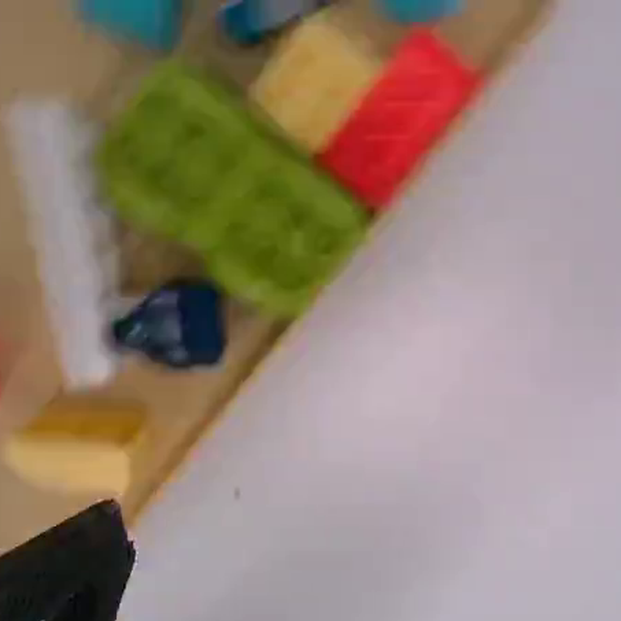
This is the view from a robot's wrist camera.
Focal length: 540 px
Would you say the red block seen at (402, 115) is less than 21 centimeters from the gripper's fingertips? yes
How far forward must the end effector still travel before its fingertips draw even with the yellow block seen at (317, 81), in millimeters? 149
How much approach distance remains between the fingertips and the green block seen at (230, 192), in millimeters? 132
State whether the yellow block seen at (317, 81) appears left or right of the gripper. left
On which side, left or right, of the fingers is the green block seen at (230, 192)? left
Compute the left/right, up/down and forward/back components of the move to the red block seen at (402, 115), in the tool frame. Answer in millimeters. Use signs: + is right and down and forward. [6, -57, 155]
